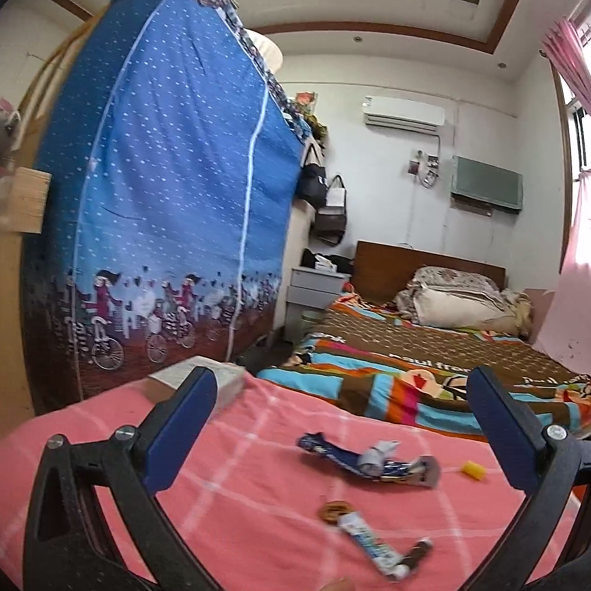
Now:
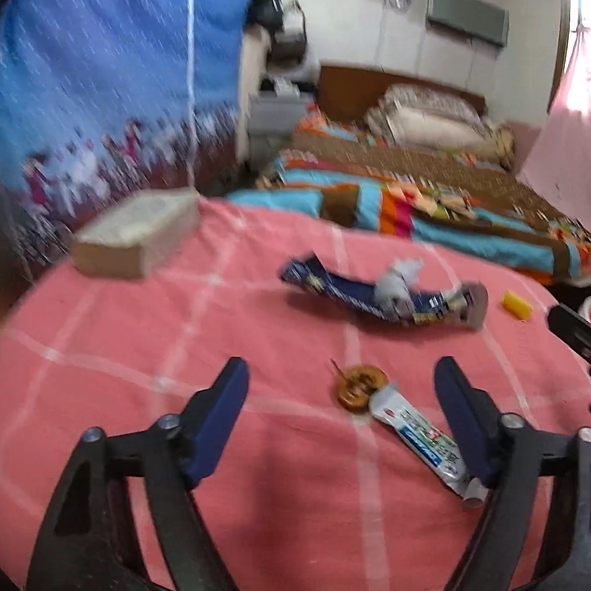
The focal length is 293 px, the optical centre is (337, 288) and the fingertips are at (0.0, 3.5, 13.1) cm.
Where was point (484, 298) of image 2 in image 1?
[437, 468]
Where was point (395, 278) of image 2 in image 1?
[374, 452]
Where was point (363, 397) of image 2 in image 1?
[336, 516]
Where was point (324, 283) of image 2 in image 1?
[325, 450]
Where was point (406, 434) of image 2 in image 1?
[358, 539]
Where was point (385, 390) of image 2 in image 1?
[351, 515]
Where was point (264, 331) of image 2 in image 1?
[281, 473]
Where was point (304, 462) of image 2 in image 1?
[290, 542]
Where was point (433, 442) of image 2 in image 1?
[376, 546]
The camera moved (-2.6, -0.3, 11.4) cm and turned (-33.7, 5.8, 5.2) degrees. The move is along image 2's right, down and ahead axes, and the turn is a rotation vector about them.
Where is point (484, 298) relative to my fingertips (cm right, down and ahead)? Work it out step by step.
Same point in image 1: (437, 468)
Lens distortion: too large to triangulate
Depth by eye ≈ 19.4 cm
Right of the camera ≈ 10.7 cm
Down from the camera ≈ 0.8 cm
Offset = (right, down, depth) - fingertips = (10.7, 0.8, 19.4) - (0.0, 3.5, 13.1) = (10.7, -2.7, 6.3) cm
Between the fingers? no
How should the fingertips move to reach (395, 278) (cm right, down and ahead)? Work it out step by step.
Same point in image 1: (374, 452)
Lens distortion: too large to triangulate
Depth by eye ≈ 20.1 cm
Right of the camera = (x - centre x) × depth / focal length = (395 - 337) × 20.1 / 293 = 4.0 cm
Down from the camera = (y - centre y) × depth / focal length = (278 - 288) × 20.1 / 293 = -0.7 cm
Offset = (right, down, depth) - fingertips = (4.0, -0.7, 20.1) - (0.0, 3.5, 13.1) = (4.0, -4.2, 7.0) cm
Between the fingers? no
